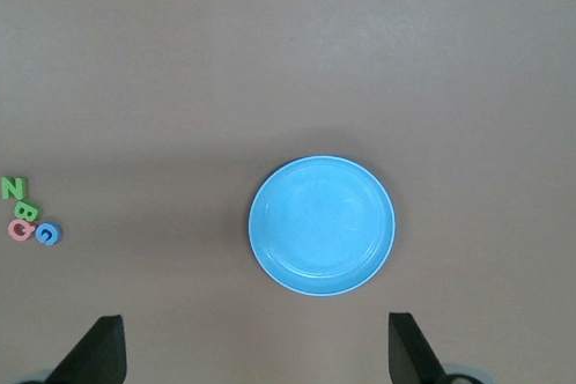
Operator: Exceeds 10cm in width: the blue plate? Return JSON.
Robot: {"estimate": true}
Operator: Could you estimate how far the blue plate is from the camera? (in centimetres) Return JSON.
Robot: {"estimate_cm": 62.3}
